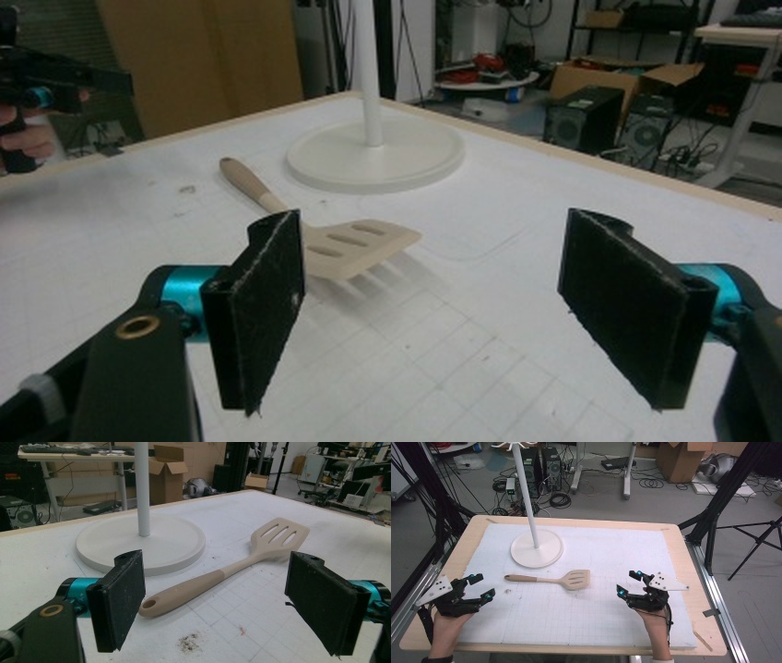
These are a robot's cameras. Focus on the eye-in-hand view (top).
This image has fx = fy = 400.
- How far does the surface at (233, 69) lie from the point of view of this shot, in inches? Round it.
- 74 inches
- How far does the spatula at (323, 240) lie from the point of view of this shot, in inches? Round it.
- 11 inches
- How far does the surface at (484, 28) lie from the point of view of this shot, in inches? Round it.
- 123 inches
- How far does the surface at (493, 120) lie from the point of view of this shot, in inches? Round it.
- 105 inches
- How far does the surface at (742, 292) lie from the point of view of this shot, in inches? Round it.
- 3 inches
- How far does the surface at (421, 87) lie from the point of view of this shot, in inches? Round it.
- 105 inches
